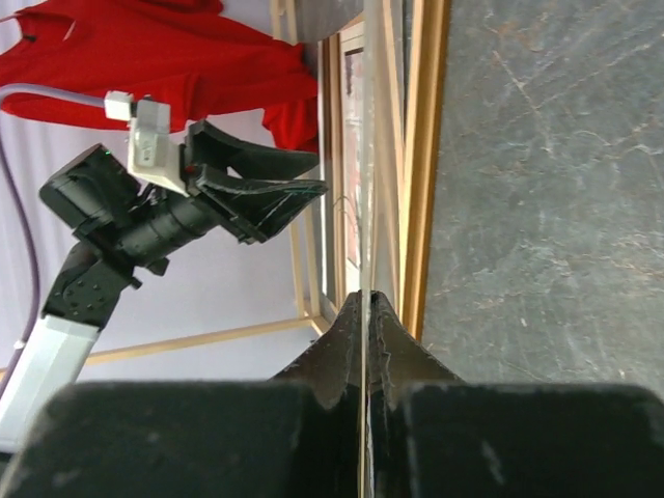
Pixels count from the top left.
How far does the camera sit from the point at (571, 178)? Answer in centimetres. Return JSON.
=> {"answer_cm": 22}
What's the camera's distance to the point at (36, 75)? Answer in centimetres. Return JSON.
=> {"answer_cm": 58}
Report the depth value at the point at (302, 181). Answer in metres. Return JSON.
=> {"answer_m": 0.44}
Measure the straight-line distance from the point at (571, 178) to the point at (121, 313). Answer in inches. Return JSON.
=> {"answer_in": 34}
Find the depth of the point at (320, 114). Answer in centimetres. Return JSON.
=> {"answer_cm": 68}
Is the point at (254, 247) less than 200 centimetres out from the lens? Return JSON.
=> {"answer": true}
